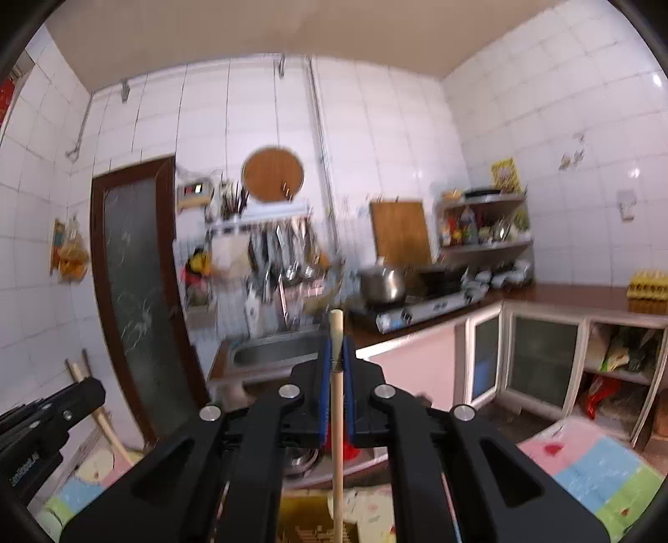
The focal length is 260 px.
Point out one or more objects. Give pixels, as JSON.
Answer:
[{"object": "upright chopstick", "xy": [336, 418]}]

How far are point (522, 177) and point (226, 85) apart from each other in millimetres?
2225

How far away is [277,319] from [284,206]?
0.64 meters

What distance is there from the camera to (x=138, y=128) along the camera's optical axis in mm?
1112

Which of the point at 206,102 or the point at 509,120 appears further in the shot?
the point at 509,120

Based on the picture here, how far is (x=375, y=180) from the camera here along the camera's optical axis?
5.375 feet

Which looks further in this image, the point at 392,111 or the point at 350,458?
the point at 392,111

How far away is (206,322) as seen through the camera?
1.31 metres

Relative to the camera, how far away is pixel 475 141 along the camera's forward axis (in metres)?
1.78

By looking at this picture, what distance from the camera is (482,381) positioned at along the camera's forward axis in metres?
1.26

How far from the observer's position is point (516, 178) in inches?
58.95

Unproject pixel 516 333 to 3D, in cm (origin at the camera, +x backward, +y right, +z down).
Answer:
(-118.8, 104.5, 34.1)

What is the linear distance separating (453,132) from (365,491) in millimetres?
2521

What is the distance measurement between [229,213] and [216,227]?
113 millimetres

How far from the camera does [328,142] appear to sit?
5.018 ft

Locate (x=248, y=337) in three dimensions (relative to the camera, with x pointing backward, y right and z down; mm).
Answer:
(-1337, -478, 347)

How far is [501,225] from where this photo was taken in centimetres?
149.7

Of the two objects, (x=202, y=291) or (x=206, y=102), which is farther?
(x=206, y=102)
